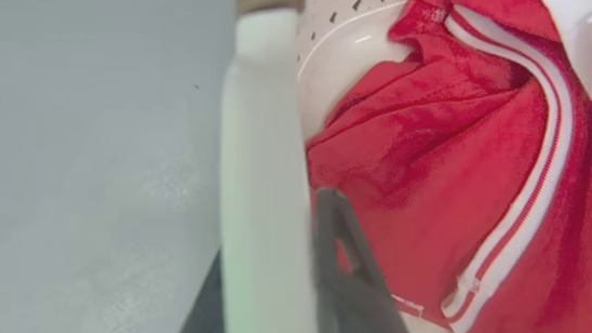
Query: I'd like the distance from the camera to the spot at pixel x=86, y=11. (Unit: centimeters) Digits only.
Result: 27.0
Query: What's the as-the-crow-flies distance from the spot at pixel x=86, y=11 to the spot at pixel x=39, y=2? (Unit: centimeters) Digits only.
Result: 2.3
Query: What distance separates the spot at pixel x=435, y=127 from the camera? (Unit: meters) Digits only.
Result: 0.222
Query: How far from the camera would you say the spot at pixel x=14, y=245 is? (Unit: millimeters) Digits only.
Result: 263
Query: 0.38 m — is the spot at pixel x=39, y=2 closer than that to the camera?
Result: yes
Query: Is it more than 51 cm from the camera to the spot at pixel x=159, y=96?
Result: no
